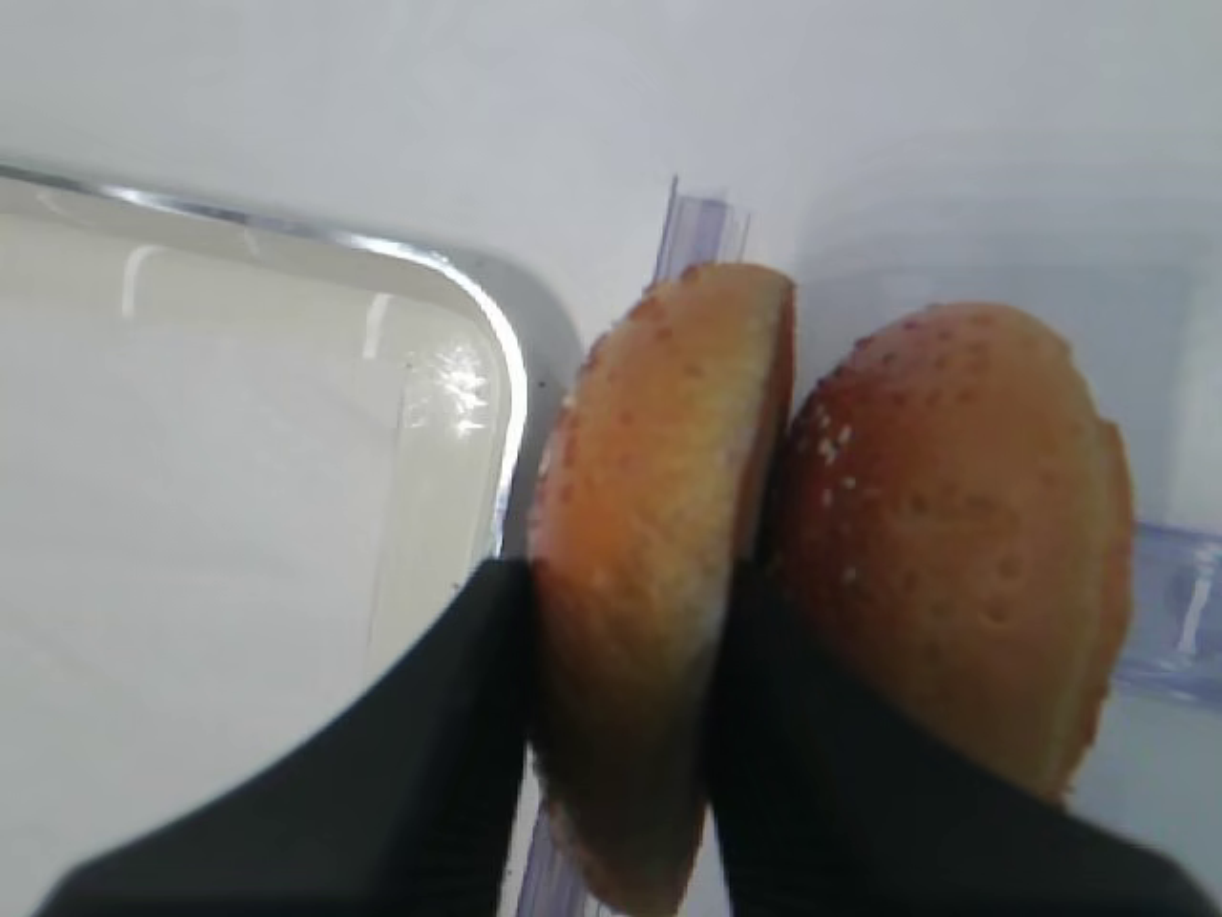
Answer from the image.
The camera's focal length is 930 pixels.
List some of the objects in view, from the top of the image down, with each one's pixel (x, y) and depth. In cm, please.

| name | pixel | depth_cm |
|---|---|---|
| clear plastic container | [1117, 255] | 18.5 |
| white tray | [247, 463] | 21.1 |

